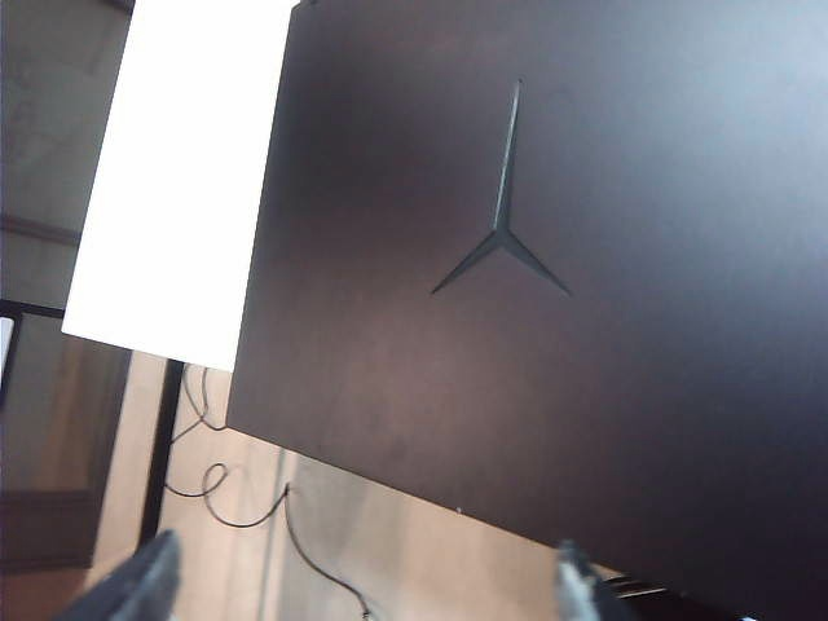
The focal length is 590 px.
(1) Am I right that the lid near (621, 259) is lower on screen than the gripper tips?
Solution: no
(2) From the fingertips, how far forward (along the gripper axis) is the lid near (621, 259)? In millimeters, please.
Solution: 94 millimeters
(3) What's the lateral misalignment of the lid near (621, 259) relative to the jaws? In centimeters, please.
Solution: right 6.6 centimeters
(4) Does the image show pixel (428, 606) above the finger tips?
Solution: no
